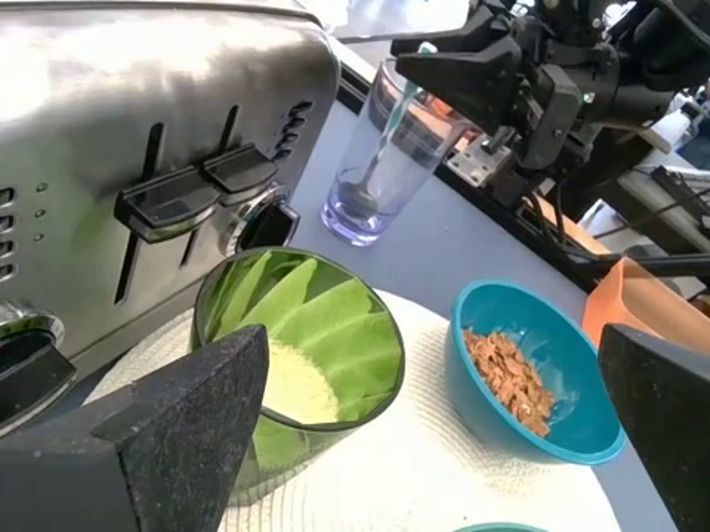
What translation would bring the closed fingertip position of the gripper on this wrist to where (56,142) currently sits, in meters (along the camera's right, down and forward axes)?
(-0.102, -0.055, 0.033)

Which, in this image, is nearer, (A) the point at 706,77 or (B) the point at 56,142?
(B) the point at 56,142

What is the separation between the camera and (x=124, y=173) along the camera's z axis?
0.561 feet

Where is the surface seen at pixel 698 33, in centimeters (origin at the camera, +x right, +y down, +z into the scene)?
(20.0, -13.6, 26.2)

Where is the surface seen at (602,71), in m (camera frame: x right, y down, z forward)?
(0.169, -0.133, 0.313)

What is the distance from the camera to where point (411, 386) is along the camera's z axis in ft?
1.17

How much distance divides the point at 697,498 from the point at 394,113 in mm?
331

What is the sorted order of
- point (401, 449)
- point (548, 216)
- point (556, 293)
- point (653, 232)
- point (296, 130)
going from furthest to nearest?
point (653, 232) → point (548, 216) → point (556, 293) → point (401, 449) → point (296, 130)

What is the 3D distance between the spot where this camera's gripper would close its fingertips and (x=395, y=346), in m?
0.11

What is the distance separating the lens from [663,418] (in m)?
0.08

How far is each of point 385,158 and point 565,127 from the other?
15.1 cm

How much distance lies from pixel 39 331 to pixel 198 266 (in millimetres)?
101

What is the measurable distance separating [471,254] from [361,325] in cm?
32.8

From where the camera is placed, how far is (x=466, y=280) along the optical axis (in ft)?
1.62

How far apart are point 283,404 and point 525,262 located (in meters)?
0.43

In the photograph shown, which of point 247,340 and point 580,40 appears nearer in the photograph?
point 247,340

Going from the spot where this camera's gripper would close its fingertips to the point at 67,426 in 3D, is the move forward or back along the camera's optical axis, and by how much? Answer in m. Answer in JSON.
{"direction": "back", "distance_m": 0.042}

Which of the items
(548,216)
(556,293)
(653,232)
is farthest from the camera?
(653,232)

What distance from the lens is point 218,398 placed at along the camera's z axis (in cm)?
8.4

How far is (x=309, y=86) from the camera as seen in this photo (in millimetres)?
249

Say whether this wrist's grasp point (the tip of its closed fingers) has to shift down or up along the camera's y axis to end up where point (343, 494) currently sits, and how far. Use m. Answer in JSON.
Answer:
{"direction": "down", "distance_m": 0.113}

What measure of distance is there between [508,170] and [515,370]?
1.056 ft

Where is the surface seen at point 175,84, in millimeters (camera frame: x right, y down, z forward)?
(-62, -63, 171)

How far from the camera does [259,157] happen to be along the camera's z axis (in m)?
0.23

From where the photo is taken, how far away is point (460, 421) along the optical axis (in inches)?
13.81

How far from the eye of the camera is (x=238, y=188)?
0.21 metres

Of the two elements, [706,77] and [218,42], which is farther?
[706,77]
